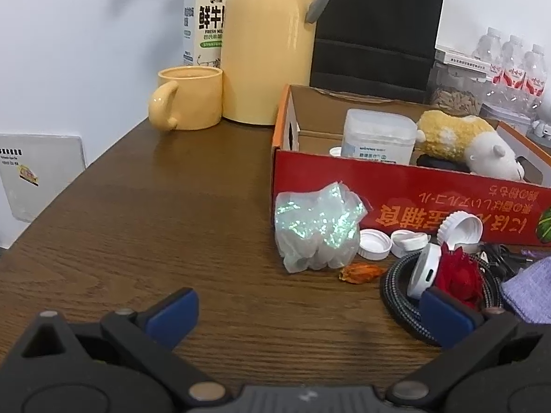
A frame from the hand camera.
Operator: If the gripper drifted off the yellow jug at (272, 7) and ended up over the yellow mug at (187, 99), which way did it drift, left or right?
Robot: left
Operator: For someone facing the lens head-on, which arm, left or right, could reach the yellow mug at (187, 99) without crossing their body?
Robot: right
